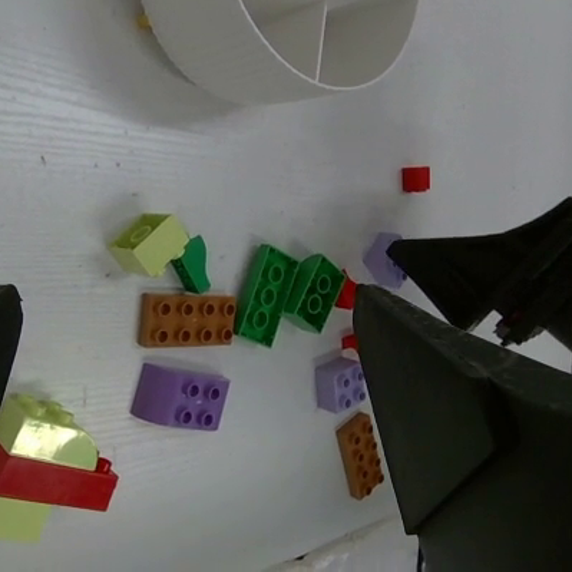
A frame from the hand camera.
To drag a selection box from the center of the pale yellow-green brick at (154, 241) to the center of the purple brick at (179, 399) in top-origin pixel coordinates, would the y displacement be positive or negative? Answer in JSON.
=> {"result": "positive"}
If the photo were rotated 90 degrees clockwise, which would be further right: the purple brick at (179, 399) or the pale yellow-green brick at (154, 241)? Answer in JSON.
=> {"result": "the pale yellow-green brick"}
